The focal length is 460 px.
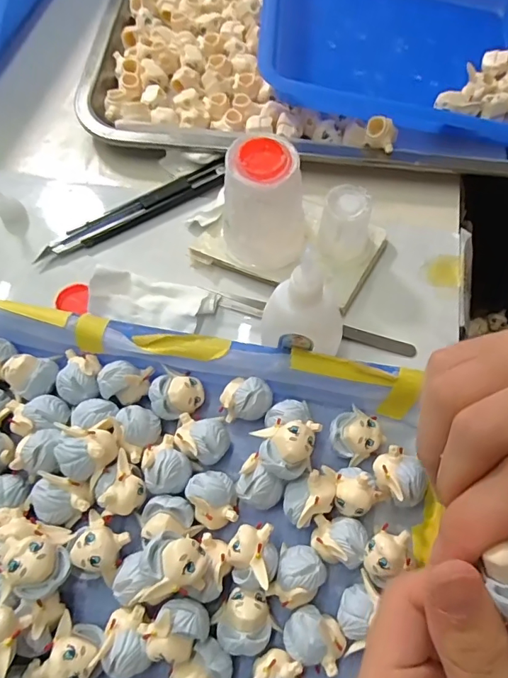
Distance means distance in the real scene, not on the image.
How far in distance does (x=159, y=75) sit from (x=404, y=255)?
229 millimetres

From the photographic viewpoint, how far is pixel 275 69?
1.042 feet

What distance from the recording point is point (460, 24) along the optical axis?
0.40 metres

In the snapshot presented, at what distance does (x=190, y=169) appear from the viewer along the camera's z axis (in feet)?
1.13

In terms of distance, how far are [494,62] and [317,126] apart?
0.15 m

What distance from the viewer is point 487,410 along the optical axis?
12.5cm

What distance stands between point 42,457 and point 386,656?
18.1 cm

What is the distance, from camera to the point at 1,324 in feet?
0.89

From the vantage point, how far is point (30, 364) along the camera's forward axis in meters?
0.26

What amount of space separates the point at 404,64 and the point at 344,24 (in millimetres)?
55

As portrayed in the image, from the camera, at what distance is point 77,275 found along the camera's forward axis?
0.32 metres

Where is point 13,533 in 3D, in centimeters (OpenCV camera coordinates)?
(-10.9, 9.0, 21.3)

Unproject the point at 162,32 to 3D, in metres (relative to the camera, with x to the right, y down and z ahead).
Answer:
(-0.068, -0.233, 0.393)

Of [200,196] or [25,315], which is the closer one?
[25,315]

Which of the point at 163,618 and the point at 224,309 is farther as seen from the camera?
the point at 224,309

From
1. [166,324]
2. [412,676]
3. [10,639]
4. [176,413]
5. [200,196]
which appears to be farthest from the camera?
[200,196]

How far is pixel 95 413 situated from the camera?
245 millimetres

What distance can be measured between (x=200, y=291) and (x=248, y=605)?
17.8cm

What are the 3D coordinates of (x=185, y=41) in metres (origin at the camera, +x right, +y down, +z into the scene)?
(-0.050, -0.225, 0.388)

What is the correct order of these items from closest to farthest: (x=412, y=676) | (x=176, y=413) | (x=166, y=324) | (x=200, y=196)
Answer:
(x=412, y=676) → (x=176, y=413) → (x=166, y=324) → (x=200, y=196)

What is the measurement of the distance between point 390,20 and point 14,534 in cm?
43.4

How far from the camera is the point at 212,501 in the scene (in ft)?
0.72
